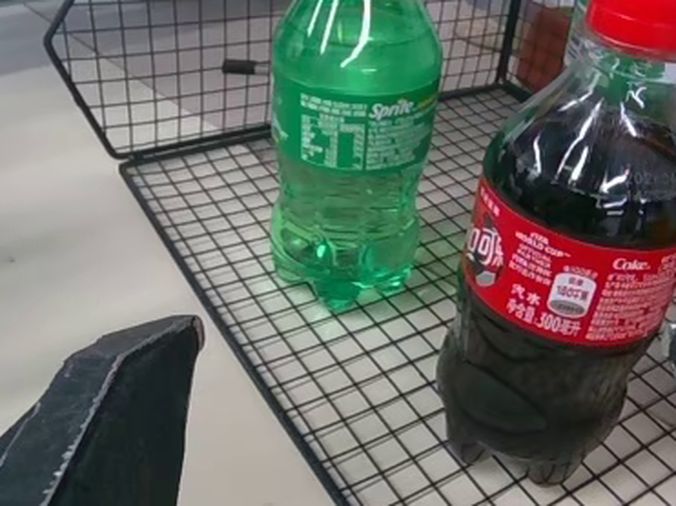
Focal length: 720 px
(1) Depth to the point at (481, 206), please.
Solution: Roughly 20.4 centimeters.
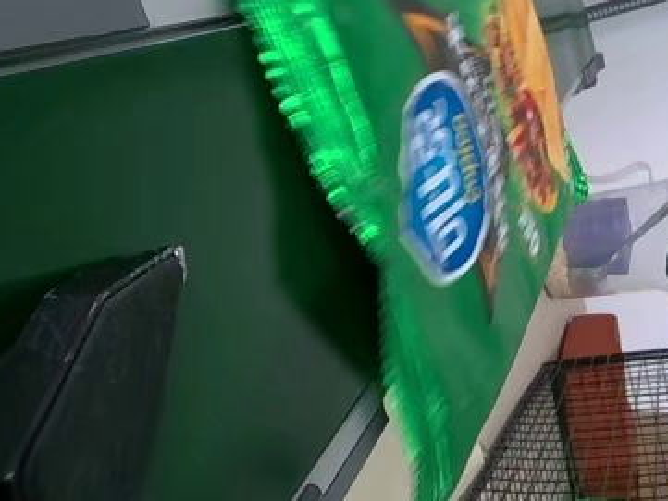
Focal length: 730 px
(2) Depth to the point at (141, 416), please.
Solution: Roughly 8.6 centimeters.
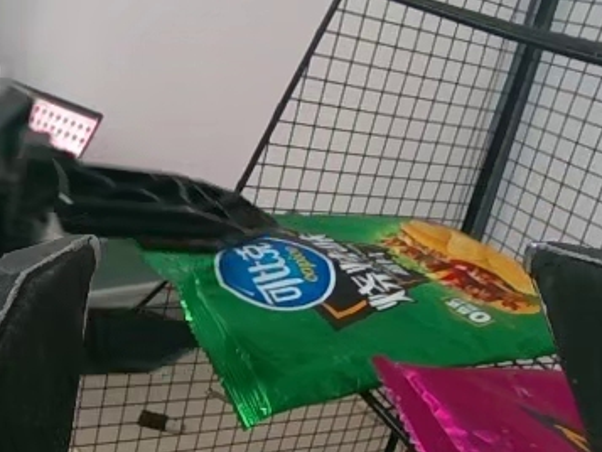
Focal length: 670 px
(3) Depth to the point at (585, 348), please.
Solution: Roughly 9.0 centimeters.
